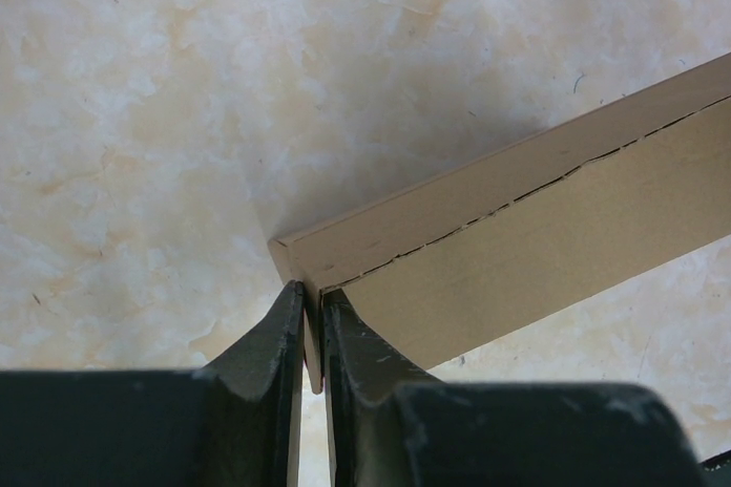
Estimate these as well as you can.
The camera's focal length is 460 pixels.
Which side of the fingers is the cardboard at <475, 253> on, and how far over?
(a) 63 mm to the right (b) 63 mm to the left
a
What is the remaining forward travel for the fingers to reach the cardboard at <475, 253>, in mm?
28 mm
